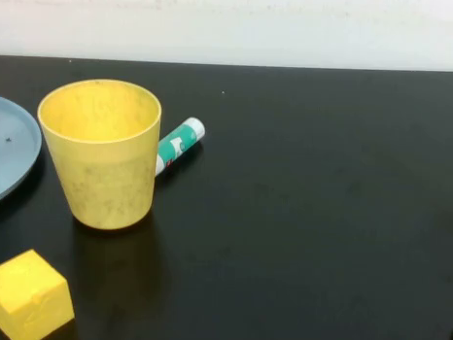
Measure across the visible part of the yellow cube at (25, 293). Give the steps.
True size ≈ 4.8 cm
Edges: (7, 261), (49, 334)
Size in the image = √((49 - 7)² + (334 - 261)²) = 84 px
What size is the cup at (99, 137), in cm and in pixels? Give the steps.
True size ≈ 10.2 cm
Edges: (99, 80), (99, 228)
Size in the image = 228 - 80 = 148 px
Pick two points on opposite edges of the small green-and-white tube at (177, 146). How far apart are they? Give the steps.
True size ≈ 1.9 cm
Edges: (168, 135), (183, 154)
Size in the image = √((183 - 168)² + (154 - 135)²) = 24 px
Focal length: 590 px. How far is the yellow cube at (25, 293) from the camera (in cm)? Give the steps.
Depth = focal length · true size / size in the image = 590 · 4.8 / 84 = 33.7 cm
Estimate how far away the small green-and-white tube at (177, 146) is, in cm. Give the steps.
Depth = focal length · true size / size in the image = 590 · 1.9 / 24 = 46.7 cm
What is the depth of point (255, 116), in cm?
53.9
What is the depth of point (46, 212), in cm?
41.7
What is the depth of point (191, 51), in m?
0.614
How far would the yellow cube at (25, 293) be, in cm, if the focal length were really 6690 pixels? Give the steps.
Depth = focal length · true size / size in the image = 6690 · 4.8 / 84 = 382.3 cm
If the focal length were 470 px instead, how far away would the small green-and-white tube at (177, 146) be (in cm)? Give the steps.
Depth = focal length · true size / size in the image = 470 · 1.9 / 24 = 37.2 cm
